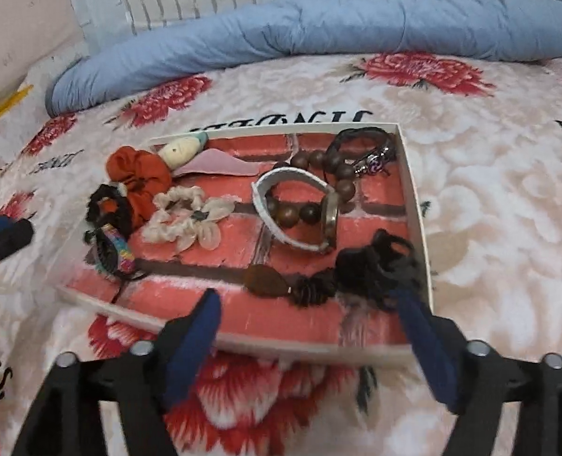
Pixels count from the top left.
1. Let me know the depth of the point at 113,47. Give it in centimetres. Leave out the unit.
76.4
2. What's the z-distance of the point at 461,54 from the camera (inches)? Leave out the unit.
19.3
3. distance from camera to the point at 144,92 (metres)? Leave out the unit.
0.709
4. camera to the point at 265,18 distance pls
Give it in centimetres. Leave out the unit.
57.7
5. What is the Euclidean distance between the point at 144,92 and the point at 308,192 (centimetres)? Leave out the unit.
70.6
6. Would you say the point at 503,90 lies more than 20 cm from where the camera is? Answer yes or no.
yes
